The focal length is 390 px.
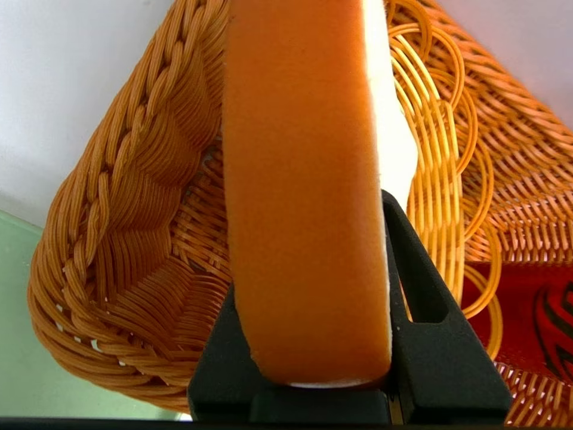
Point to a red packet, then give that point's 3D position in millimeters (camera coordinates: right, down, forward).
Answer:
(569, 328), at (118, 47, 159)

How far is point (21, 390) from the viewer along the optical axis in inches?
6.98

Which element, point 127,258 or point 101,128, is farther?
point 127,258

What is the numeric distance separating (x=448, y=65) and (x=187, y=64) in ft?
0.43

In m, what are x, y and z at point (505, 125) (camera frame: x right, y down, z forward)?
(0.123, -0.050, 0.215)

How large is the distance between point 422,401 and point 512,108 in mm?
200

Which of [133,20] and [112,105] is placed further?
[133,20]

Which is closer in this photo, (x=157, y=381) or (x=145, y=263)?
(x=157, y=381)

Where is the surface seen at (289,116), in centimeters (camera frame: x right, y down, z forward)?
(0.0, -1.3, 5.0)

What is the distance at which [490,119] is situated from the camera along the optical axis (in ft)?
0.70

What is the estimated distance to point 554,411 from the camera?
0.737 feet

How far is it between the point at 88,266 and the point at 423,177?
147mm

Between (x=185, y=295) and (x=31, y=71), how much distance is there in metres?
0.13

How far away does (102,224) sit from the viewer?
118 millimetres

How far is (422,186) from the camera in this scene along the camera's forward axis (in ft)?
0.61

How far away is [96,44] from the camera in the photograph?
200mm

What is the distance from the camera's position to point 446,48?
0.18m

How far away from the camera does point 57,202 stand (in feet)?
0.38
